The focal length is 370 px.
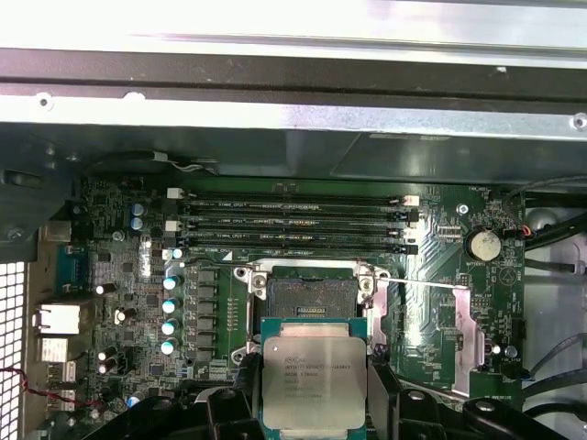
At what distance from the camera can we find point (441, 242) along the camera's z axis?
0.797ft

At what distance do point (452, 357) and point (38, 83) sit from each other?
260mm

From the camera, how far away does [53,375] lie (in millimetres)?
222

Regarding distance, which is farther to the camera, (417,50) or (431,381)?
(417,50)

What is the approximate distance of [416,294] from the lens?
0.794 feet

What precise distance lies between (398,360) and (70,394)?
0.210 meters

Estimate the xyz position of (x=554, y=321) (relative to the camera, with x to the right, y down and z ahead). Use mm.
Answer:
(187, 69, 257)

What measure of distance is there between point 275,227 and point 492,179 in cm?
14.1

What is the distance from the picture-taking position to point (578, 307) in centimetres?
25.7

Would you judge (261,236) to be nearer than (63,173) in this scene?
No

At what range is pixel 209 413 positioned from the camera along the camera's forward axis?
0.102 meters

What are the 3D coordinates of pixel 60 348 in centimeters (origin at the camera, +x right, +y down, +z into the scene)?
(-13.6, 7.3, 21.1)

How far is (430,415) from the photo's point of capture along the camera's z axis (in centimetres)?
10.1

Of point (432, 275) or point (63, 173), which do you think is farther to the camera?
point (432, 275)

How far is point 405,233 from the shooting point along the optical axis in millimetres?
226

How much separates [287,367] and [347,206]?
121 millimetres

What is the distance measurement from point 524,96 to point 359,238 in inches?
6.10

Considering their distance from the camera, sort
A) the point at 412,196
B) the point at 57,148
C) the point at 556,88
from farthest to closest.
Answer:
the point at 412,196 → the point at 57,148 → the point at 556,88

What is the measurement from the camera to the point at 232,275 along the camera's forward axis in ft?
0.789

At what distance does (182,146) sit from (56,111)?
8.7 centimetres

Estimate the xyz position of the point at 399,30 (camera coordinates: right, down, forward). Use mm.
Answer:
(78, -142, 264)

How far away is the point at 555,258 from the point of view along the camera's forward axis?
261 mm

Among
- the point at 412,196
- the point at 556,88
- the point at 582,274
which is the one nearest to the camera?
the point at 556,88
